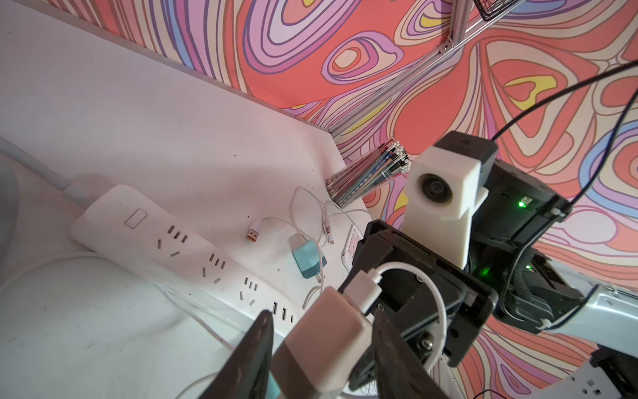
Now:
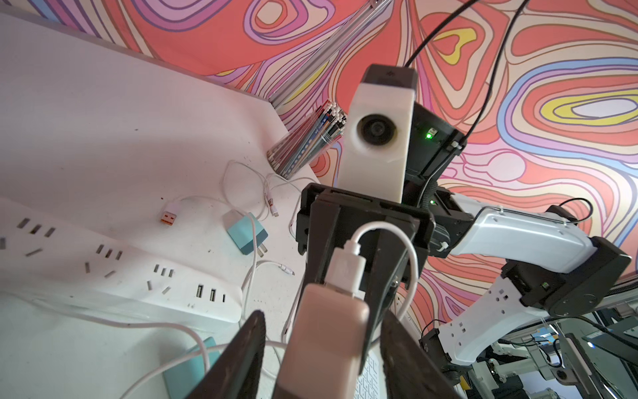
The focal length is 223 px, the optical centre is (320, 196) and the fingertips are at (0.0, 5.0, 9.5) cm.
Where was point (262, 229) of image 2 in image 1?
[322, 256]
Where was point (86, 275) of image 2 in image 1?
[203, 278]
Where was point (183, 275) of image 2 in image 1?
[264, 291]
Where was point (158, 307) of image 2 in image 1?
[245, 317]
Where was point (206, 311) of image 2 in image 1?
[278, 328]
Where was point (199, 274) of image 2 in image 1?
[275, 292]
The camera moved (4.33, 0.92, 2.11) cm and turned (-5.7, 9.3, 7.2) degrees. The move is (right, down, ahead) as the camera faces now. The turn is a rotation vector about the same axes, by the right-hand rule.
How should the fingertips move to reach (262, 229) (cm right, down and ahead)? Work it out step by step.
In image 1: (322, 256)
Lens distortion: small
With the camera's turn undone = (322, 256) rotated by (5.7, -9.3, -7.2) degrees = (292, 235)
Disparity in x = 292 - 262 = 30 px
Pixels from centre = 292 - 320 = -28 px
Depth = (focal length · move right - pixels from centre · move ahead) / disparity = (223 · 4.33 - (-28) · 2.11) / 30 = (965.59 - (-59.08)) / 30 = 1024.67 / 30 = 34.2 cm
Right of the camera ≈ -9.0 cm
Down from the camera ≈ 4.8 cm
From the fingertips = (right, down, depth) - fingertips = (-9.0, 4.8, 34.2) - (0.0, 5.0, 9.5) = (-9.0, -0.2, 24.7) cm
Would the fingertips close on that exact spot? no
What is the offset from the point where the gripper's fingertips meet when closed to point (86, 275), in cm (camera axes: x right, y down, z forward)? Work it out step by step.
In image 1: (203, 278)
Lens distortion: small
With the camera's turn undone = (203, 278) rotated by (5.7, -9.3, -7.2) degrees = (169, 278)
Disparity in x = 169 - 86 = 83 px
Pixels from centre = 169 - 320 = -151 px
Depth = (focal length · move right - pixels from centre · move ahead) / disparity = (223 · 4.33 - (-151) · 2.11) / 83 = (965.59 - (-318.61)) / 83 = 1284.2 / 83 = 15.5 cm
Right of the camera ≈ -16.3 cm
Down from the camera ≈ 5.1 cm
From the fingertips = (right, down, depth) - fingertips = (-16.3, 5.1, 15.5) - (0.0, 5.0, 9.5) = (-16.3, 0.1, 6.0) cm
Would the fingertips close on that exact spot? no
